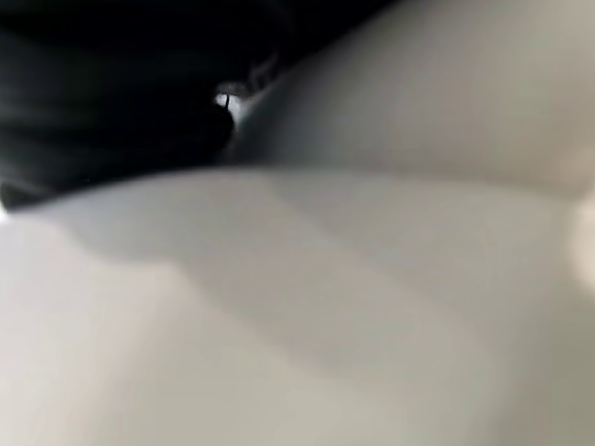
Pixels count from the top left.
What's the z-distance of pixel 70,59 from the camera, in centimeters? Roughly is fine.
7 centimeters
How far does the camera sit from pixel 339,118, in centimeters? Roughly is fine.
11 centimeters
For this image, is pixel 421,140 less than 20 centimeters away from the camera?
yes
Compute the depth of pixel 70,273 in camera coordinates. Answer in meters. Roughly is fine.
0.08 meters
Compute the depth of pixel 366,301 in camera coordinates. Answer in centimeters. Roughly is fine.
9 centimeters
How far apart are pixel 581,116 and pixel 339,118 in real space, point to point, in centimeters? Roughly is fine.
6 centimeters
